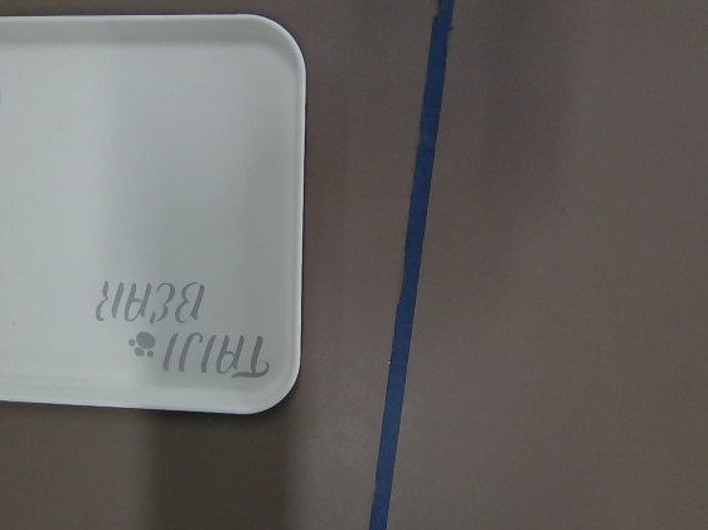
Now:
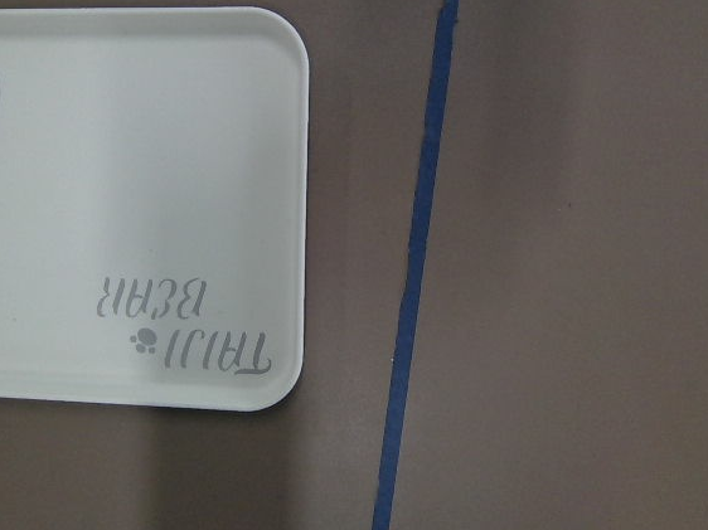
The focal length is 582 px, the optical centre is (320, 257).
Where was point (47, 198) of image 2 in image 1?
[46, 203]
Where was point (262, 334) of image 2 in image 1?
[260, 337]
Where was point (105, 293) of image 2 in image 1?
[104, 297]
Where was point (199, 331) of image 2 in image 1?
[197, 335]
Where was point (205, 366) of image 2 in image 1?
[204, 370]
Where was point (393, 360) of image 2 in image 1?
[390, 363]
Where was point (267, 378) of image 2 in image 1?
[265, 381]
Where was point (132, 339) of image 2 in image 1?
[131, 342]
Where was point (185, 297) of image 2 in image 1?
[183, 301]
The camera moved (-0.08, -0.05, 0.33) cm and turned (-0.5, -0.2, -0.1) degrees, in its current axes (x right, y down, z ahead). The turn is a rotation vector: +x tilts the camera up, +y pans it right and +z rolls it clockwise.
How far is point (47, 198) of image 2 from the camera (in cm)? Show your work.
Match in image 1: (46, 203)
Lens distortion: small
Without the rotation = (46, 203) rotated by (0.5, 0.2, 0.1) degrees = (48, 197)
Parallax in x = 48 - 47 = 1 px, too small to triangulate
Depth by eye ≈ 34.5 cm
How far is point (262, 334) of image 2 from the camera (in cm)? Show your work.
Match in image 1: (260, 337)
Lens distortion: small
Without the rotation = (260, 337) rotated by (0.5, 0.2, 0.1) degrees = (262, 332)
Parallax in y = 332 - 334 = -2 px, too small to triangulate
Depth by eye ≈ 34.1 cm
